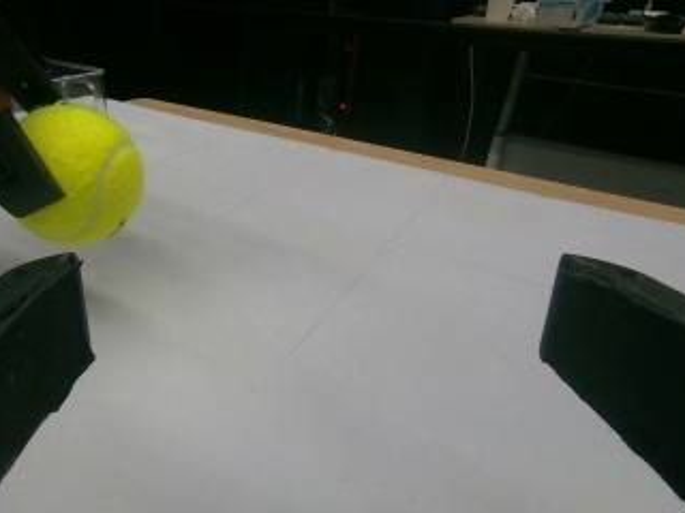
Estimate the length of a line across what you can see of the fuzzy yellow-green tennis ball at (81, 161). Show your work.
Physical size ≈ 6.1 cm
Edge pixels: (81, 105), (81, 242)
Size in the image = 242 - 105 = 137 px
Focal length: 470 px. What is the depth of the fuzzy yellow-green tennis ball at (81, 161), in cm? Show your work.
Depth = focal length · physical size / size in the image = 470 · 6.1 / 137 = 20.9 cm
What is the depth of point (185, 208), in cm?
35.7
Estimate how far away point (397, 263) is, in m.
0.297
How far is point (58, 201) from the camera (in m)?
0.198
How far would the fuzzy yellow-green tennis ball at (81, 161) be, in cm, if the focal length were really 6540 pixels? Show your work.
Depth = focal length · physical size / size in the image = 6540 · 6.1 / 137 = 291.2 cm
